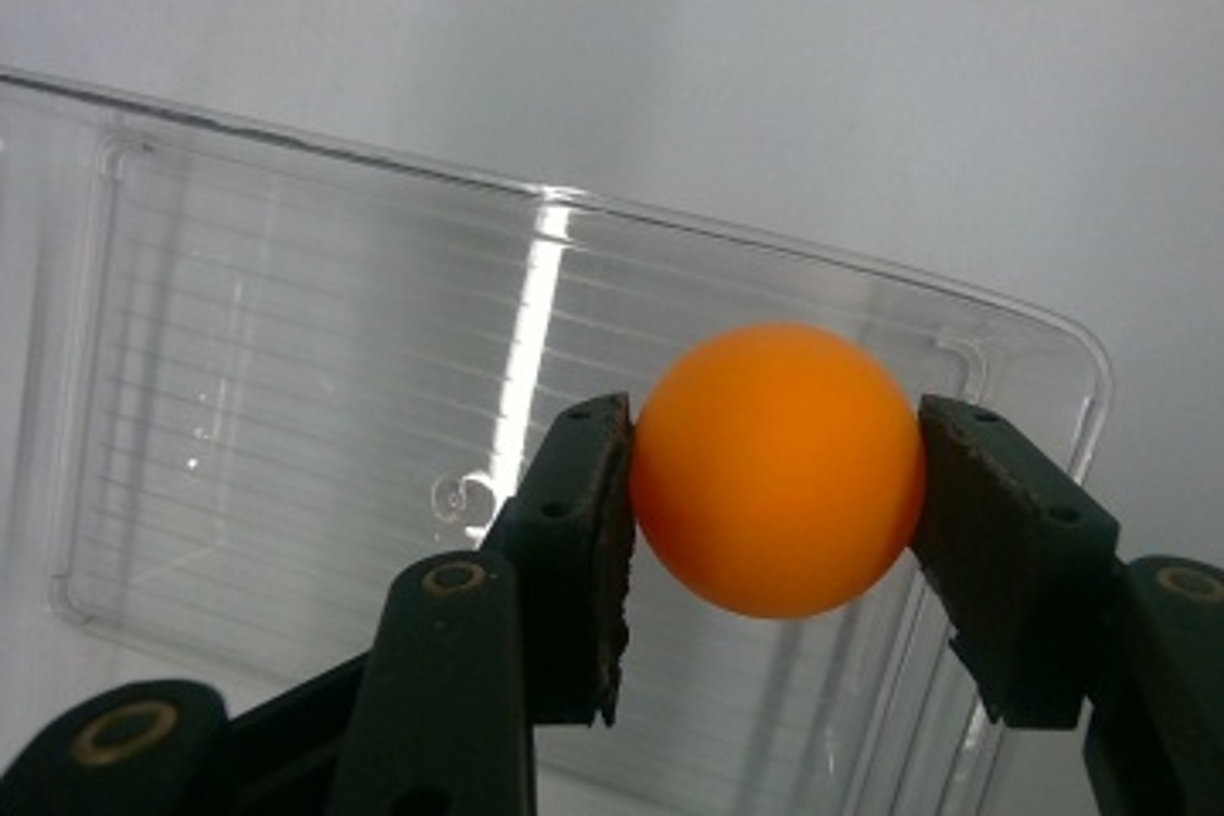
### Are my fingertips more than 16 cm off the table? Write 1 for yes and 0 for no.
0

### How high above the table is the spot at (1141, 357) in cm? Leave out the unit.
0.0

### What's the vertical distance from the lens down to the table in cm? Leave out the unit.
19.7

